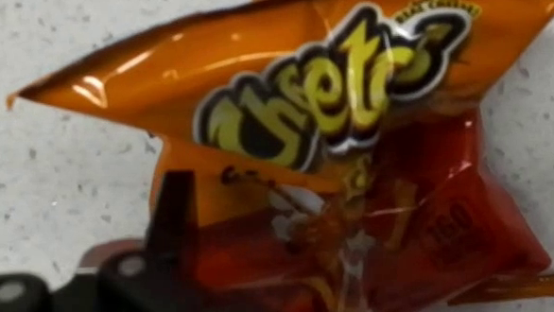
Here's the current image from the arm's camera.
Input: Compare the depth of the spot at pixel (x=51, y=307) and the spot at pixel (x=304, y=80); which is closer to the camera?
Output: I'd say the spot at pixel (x=51, y=307).
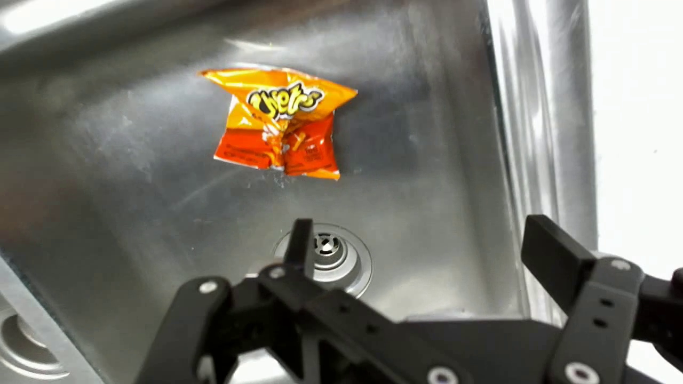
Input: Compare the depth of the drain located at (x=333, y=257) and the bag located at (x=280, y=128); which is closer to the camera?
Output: I'd say the bag.
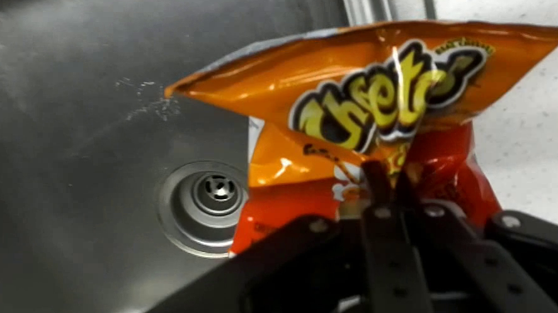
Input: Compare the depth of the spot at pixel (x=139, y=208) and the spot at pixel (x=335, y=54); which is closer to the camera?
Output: I'd say the spot at pixel (x=335, y=54).
